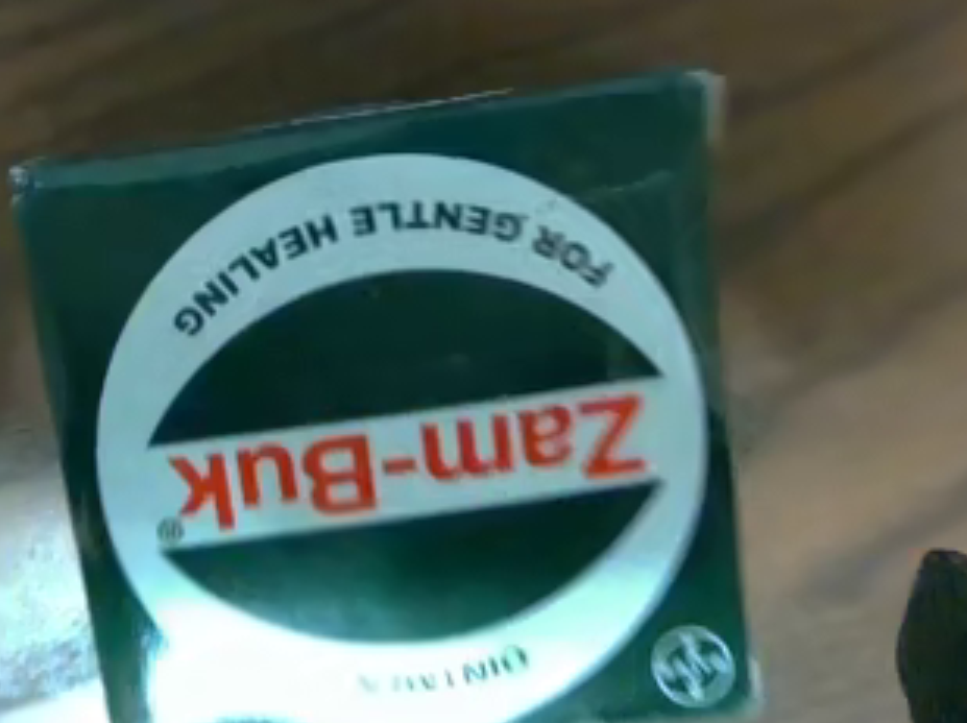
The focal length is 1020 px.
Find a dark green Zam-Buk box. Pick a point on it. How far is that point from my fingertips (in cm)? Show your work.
Where the fingertips would meet: at (395, 628), depth: about 9.5 cm
Dark green Zam-Buk box: at (377, 302), depth: about 8.9 cm
Ahead = object depth - fingertip depth = 8.9 - 9.5 = -0.6 cm
Right of the fingertips: about -0.2 cm
Down from the fingertips: about -3.1 cm
Distance = sqrt(ahead^2 + right^2 + down^2) = sqrt((-0.6)^2 + (-0.2)^2 + (-3.1)^2) = 3.2 cm
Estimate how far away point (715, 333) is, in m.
0.092
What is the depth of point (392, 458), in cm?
9.1
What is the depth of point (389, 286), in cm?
8.9
